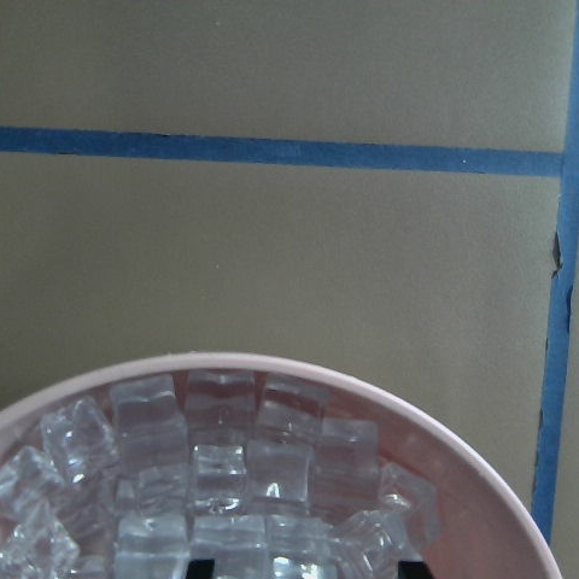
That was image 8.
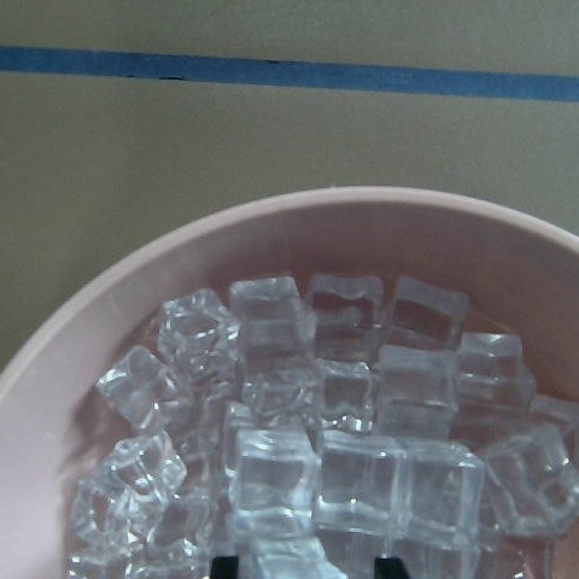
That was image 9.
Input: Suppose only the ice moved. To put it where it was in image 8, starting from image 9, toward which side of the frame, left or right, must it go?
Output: Left
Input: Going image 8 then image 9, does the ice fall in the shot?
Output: No
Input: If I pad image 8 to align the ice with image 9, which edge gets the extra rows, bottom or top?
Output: Bottom
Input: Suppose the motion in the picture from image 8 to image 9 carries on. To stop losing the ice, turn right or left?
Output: Right
